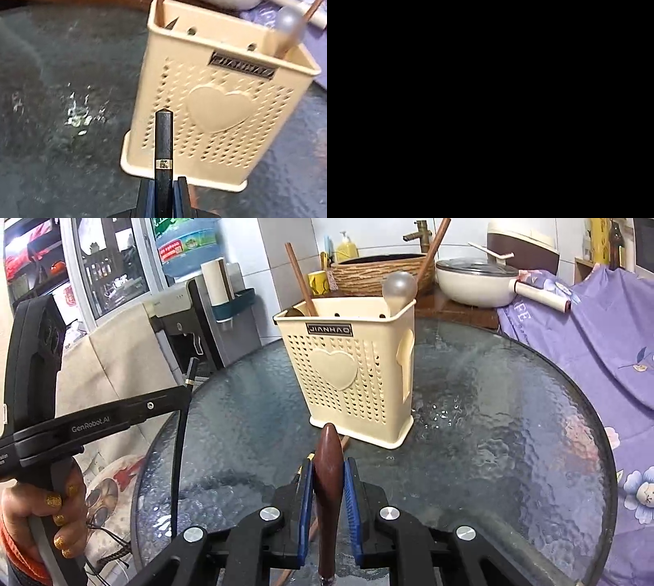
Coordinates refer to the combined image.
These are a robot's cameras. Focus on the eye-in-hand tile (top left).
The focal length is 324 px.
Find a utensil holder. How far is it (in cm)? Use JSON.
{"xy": [221, 102], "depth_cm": 25.8}
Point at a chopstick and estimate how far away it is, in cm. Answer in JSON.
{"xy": [164, 149], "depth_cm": 13.5}
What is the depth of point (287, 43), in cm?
28.4
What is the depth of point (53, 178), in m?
0.28
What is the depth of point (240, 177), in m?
0.32
